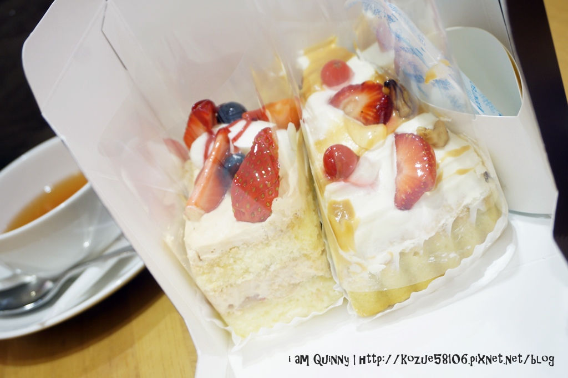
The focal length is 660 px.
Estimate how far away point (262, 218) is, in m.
0.246
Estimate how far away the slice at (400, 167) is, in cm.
28.0
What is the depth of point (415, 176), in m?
0.252
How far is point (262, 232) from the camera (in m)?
0.246
